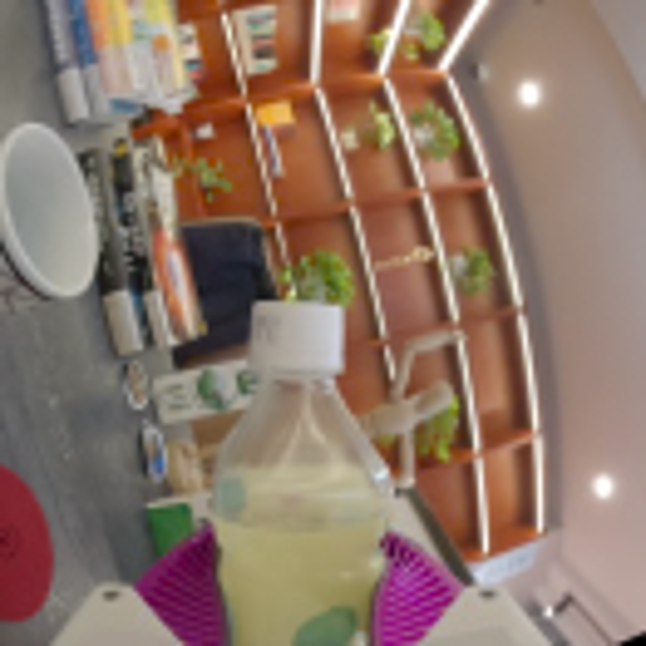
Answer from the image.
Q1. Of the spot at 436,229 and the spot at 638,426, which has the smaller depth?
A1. the spot at 638,426

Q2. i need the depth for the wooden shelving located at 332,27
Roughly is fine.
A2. 6 feet

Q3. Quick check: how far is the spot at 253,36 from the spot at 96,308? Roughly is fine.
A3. 7 feet

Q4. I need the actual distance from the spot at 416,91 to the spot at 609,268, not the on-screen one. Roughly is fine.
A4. 5 feet

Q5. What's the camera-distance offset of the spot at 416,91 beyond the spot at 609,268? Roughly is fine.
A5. 2 feet

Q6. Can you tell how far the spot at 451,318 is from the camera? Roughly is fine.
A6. 8 feet

